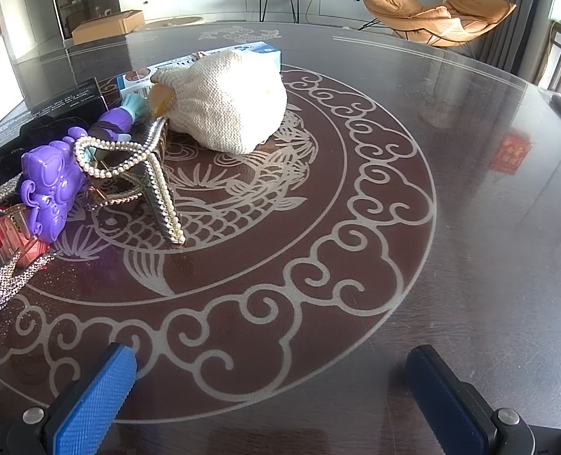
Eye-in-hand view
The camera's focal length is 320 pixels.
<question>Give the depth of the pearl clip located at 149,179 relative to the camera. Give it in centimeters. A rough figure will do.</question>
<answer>15 cm.</answer>
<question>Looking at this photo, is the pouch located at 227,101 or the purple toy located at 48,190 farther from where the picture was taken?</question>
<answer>The pouch.</answer>
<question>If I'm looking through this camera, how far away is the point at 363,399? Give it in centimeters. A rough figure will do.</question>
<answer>11 cm.</answer>
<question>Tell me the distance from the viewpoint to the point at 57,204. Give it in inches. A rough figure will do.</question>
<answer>5 in.</answer>
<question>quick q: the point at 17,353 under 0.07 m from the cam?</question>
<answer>No.</answer>
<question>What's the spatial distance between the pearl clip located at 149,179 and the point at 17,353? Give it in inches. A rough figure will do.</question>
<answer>4 in.</answer>
